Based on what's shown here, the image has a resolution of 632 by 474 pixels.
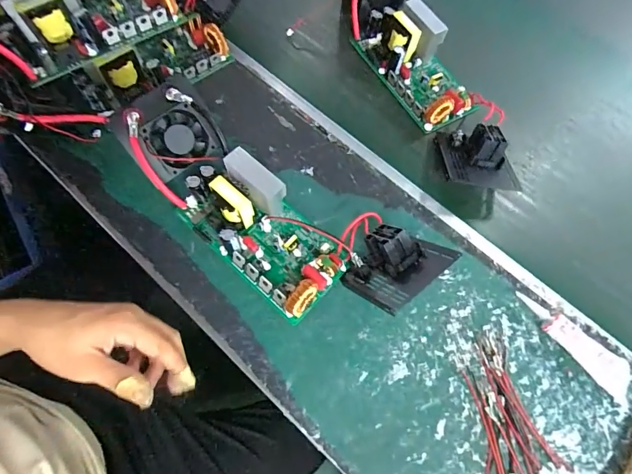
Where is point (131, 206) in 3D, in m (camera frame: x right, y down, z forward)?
(-0.218, -0.036, 0.463)

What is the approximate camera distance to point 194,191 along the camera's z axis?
0.441 meters

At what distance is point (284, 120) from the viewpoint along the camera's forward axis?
1.695 feet

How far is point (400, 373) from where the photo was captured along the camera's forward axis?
0.391 m

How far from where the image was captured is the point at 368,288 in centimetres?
38.6

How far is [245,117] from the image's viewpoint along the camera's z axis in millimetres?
526

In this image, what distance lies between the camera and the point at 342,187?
0.484m

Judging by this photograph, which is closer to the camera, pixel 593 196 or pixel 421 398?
pixel 421 398

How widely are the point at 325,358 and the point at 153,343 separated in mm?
164

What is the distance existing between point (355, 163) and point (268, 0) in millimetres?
270

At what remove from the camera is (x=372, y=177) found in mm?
488

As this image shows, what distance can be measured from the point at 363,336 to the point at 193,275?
19.4cm

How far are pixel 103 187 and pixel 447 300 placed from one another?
41.9 cm

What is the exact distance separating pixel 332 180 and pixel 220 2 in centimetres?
30.0

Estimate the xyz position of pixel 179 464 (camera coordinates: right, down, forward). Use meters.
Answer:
(-0.174, 0.291, 0.500)

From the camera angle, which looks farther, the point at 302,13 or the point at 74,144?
the point at 302,13

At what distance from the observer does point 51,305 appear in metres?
0.335

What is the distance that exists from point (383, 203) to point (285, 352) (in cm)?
20.7

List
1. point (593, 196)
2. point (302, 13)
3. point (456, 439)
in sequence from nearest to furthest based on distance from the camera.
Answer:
point (456, 439) → point (302, 13) → point (593, 196)

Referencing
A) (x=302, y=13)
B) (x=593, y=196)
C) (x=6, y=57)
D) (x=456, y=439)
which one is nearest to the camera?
(x=456, y=439)

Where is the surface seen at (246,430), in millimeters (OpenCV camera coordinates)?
(-100, 277, 561)

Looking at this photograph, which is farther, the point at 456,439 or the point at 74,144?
the point at 74,144

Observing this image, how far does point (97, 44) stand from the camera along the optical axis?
17.67 inches
